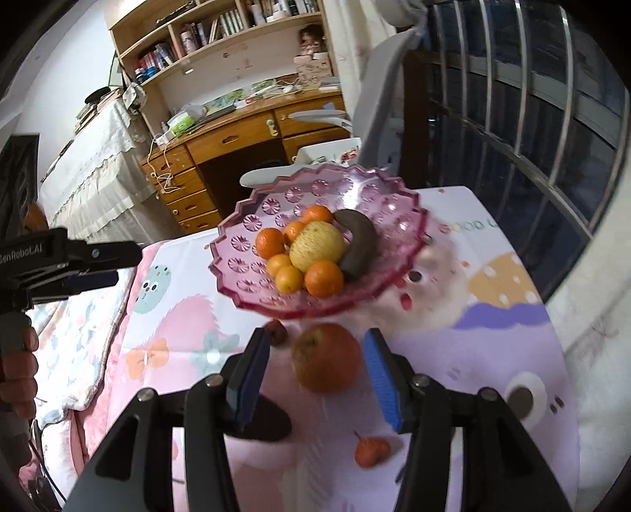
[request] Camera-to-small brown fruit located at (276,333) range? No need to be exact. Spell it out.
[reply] two hundred fifty-three millimetres
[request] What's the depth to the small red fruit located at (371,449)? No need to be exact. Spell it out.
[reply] one hundred fifty-six millimetres
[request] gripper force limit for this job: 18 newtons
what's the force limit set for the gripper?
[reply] the force limit is 18 newtons.
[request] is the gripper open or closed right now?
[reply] the gripper is open.
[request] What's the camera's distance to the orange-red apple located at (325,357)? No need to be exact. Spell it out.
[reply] one hundred ninety-one millimetres
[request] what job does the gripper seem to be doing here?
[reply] picking up or sorting fruit
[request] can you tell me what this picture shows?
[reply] a gripper reaches over a small table with a patterned cover, where a pink glass bowl of fruit sits with a few more fruits in front of it, and a wooden desk and chair are behind.
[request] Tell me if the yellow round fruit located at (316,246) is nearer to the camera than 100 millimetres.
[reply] nope
